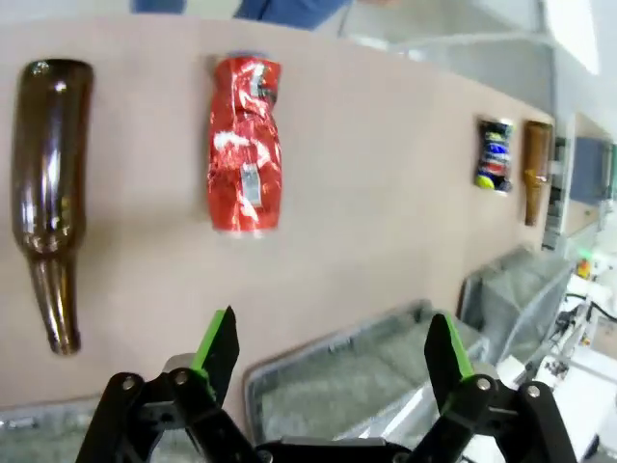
In this image, is the point at x=540, y=133 over 200 millimeters away from the camera? Yes or no?
Answer:
Yes
Checking: how far is the point at x=170, y=223 from my camera right now? No need to be exact.
Answer:
196 millimeters
Tell me how far it is between the point at x=170, y=223 and the point at x=188, y=245. No need to be exact.
Answer:
19 millimeters
Which sits closer to the camera, the point at x=580, y=142 or the point at x=256, y=293, in this frame?
Answer:
The point at x=256, y=293
Estimate the distance between the camera and the point at x=257, y=288. No need to be exact.
Answer:
246 millimeters
